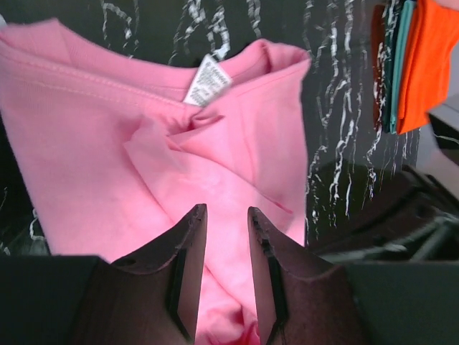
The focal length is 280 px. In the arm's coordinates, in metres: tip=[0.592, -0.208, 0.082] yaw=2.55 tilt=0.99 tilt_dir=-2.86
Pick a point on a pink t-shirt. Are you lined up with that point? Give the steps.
Pink t-shirt: pixel (117, 157)
Where the gripper would land if lowered vertically: (176, 195)
Gap right in the picture ≈ -0.035 m
Gap up in the picture ≈ 0.026 m
Picture right, in the arm's axes = (cos(yaw), sin(yaw)) = (cos(2.55), sin(2.55)) = (-0.830, 0.558)
Picture up, in the arm's axes = (-sin(yaw), cos(yaw)) = (-0.558, -0.830)
Move = gap right × picture right + gap up × picture up = -0.035 × (-0.830, 0.558) + 0.026 × (-0.558, -0.830) = (0.015, -0.041) m
Target = tip + move = (0.592, -0.208) + (0.015, -0.041) = (0.607, -0.249) m
Distance to move = √(0.015² + (-0.041)²) = 0.044 m
Lined up (within 0.02 m)? 0.044 ≥ 0.02, so no
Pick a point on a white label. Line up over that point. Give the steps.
White label: pixel (211, 80)
Where the gripper would land if lowered vertically: (176, 195)
Gap right in the picture ≈ 0.034 m
Gap up in the picture ≈ 0.076 m
Picture right, in the arm's axes = (cos(yaw), sin(yaw)) = (cos(2.55), sin(2.55)) = (-0.830, 0.558)
Picture up, in the arm's axes = (-sin(yaw), cos(yaw)) = (-0.558, -0.830)
Move = gap right × picture right + gap up × picture up = 0.034 × (-0.830, 0.558) + 0.076 × (-0.558, -0.830) = (-0.071, -0.044) m
Target = tip + move = (0.592, -0.208) + (-0.071, -0.044) = (0.521, -0.252) m
Distance to move = √((-0.071)² + (-0.044)²) = 0.084 m
Lined up already (within 0.02 m)? 0.084 ≥ 0.02, so no
